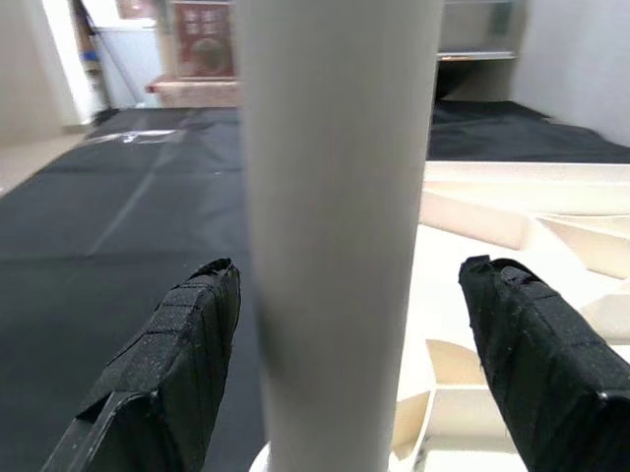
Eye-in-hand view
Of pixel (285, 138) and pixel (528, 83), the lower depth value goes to pixel (285, 138).
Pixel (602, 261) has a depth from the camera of 286 mm.
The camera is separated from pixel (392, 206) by 80 mm.
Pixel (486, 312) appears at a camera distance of 89 mm.
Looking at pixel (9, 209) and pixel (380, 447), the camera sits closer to pixel (380, 447).
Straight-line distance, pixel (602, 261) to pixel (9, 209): 536 mm.
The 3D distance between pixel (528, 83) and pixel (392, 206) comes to 909 mm.
